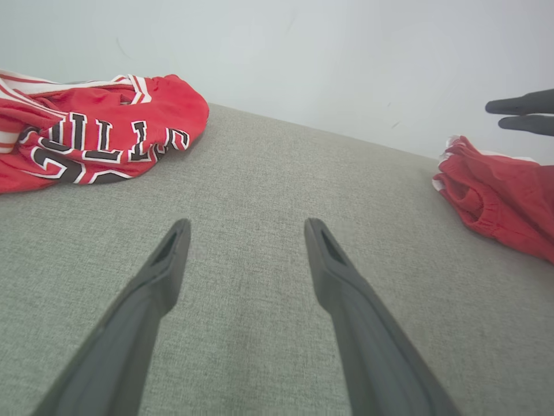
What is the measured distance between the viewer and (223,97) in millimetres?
596

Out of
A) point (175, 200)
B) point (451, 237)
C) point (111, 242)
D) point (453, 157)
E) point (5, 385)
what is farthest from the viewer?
point (453, 157)

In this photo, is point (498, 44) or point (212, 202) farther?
point (498, 44)

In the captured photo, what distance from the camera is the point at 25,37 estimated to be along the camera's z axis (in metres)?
0.52

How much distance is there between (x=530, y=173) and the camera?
29.0 cm

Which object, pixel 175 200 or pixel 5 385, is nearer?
pixel 5 385

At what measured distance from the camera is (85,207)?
0.20 metres

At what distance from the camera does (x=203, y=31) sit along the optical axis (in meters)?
0.53

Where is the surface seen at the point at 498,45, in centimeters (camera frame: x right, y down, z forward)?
(40.9, -30.1, 55.4)

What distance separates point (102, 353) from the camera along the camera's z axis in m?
0.06

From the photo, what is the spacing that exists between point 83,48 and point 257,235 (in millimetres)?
604

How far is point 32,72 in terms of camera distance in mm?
551

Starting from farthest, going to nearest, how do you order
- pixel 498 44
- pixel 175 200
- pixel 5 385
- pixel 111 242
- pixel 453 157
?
pixel 498 44 > pixel 453 157 > pixel 175 200 > pixel 111 242 > pixel 5 385

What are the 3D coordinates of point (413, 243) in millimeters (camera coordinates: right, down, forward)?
(121, 32, 261)

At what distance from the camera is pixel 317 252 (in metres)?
0.09

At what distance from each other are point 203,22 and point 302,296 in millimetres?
549

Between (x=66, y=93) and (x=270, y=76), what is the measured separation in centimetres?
40.2

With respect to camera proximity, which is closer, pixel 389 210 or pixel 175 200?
pixel 175 200

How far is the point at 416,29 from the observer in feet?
1.77

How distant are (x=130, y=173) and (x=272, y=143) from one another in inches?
7.10

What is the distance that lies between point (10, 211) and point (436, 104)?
71.3cm

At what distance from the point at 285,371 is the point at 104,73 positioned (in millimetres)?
665

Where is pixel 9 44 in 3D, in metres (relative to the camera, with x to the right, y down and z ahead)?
(-0.563, -0.349, 0.519)
